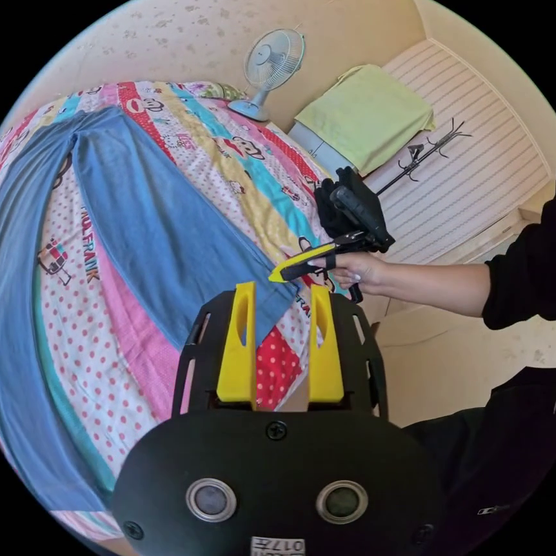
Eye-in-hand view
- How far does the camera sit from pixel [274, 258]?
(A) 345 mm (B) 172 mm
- A
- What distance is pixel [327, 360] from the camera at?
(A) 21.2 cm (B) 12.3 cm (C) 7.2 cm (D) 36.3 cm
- C
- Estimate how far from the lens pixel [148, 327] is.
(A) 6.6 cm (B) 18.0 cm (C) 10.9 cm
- B
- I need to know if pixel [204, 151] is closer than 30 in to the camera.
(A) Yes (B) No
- A
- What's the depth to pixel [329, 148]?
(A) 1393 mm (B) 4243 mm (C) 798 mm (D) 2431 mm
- A
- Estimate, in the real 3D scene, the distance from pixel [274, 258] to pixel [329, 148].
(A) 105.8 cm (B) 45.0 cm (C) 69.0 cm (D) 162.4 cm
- D
